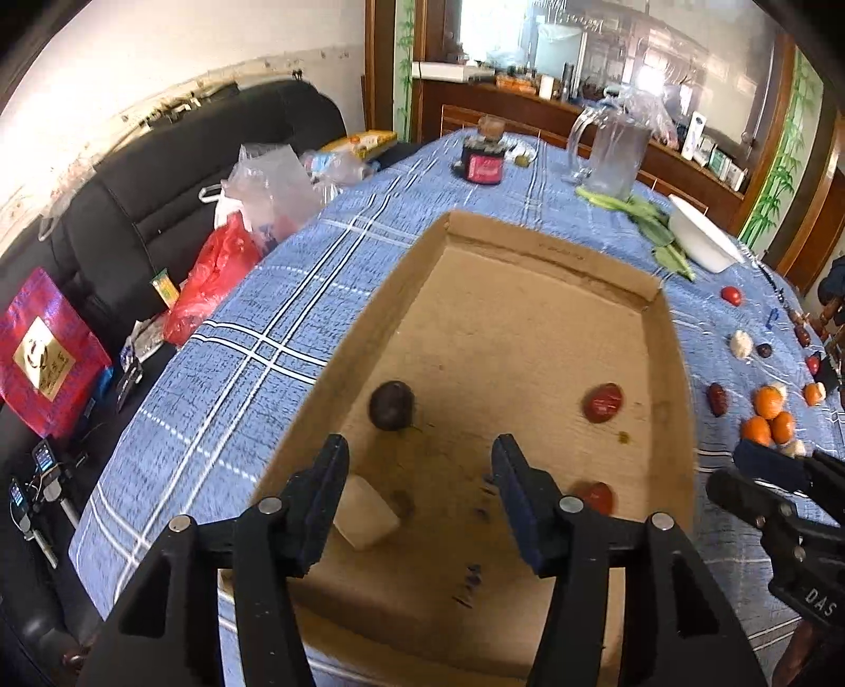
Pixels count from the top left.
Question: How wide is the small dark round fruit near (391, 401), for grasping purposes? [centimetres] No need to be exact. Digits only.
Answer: 2

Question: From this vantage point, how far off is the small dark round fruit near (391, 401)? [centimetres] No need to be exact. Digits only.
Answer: 16

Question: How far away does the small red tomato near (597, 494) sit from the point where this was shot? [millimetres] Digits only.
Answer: 132

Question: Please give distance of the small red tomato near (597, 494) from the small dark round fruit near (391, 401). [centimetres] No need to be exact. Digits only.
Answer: 12

